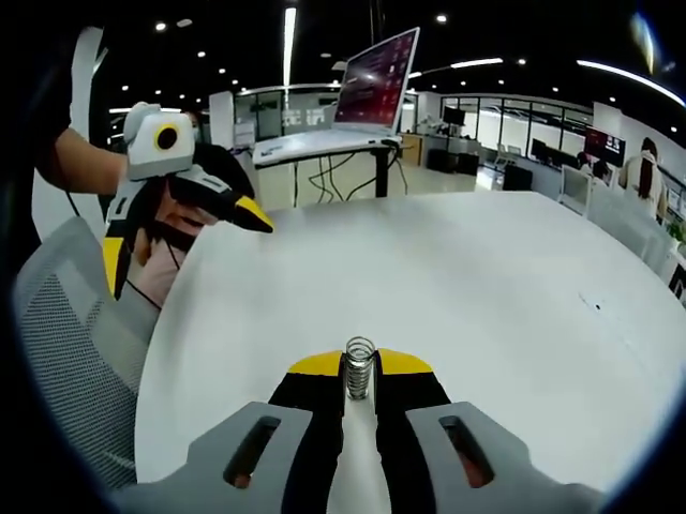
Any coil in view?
Yes
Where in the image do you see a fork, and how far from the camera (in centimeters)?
Fork not found
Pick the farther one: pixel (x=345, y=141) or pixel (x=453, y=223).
Pixel (x=453, y=223)
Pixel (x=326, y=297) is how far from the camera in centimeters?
25.0 cm
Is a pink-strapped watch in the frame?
No
